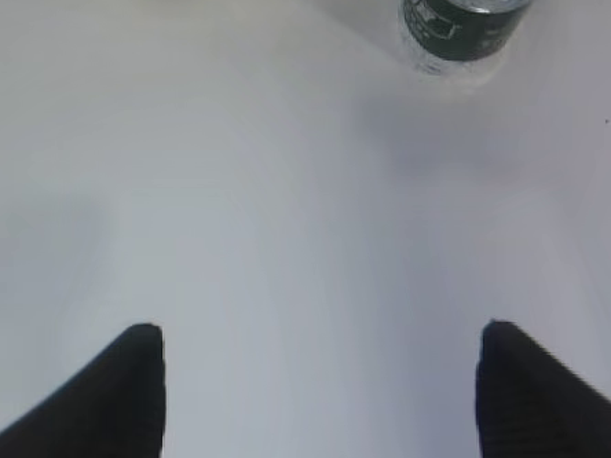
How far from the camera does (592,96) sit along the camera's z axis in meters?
0.377

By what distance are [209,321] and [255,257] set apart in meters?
0.040

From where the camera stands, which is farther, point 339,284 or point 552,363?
point 339,284

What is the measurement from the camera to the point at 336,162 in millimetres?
369

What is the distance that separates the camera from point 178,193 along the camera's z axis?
0.365 meters

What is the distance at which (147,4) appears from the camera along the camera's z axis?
380 millimetres

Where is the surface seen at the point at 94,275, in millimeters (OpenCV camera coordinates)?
(-111, 24, 358)

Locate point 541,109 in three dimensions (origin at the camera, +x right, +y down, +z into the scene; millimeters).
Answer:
(132, -67, 375)

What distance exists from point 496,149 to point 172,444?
23.0 centimetres

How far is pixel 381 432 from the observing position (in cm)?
34.9

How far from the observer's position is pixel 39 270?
35.8 centimetres

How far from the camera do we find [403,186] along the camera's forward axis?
1.205 ft

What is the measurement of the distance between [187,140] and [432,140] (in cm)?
13.5

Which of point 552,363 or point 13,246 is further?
point 13,246

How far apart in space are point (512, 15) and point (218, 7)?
0.166m

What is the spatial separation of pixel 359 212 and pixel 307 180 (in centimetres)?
3.3

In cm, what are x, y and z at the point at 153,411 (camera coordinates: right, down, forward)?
(-2.5, 3.0, 11.3)

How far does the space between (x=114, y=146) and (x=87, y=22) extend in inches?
2.92

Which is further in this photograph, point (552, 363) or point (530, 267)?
point (530, 267)

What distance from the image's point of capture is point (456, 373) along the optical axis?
353 millimetres

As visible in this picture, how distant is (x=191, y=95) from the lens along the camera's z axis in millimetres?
373
